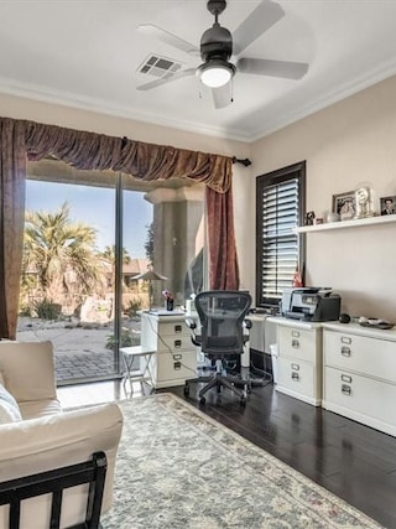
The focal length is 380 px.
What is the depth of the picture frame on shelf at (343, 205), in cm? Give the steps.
Opposite edges: (343, 192), (343, 219)
Physical size ~ 26.0 cm
Apparent size = 219 - 192 = 27 px
Distance = focal length * physical size / apparent size = 380 * 26.0 / 27 = 365.9 cm
